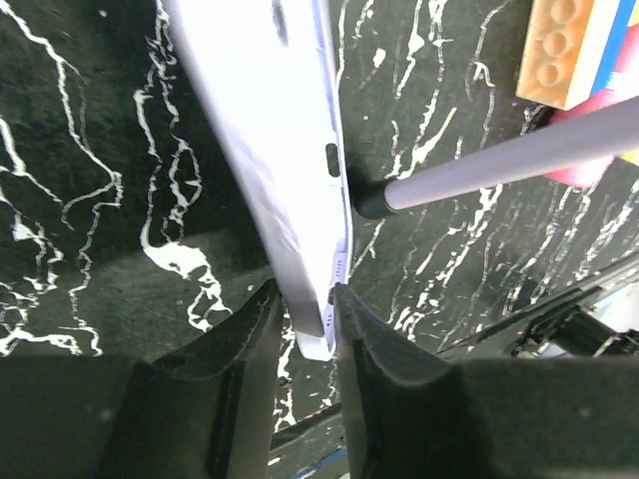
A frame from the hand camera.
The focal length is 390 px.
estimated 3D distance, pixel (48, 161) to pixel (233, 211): 69mm
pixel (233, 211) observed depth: 168mm
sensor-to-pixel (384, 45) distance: 166mm
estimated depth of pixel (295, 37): 130mm
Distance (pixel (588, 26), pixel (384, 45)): 106mm
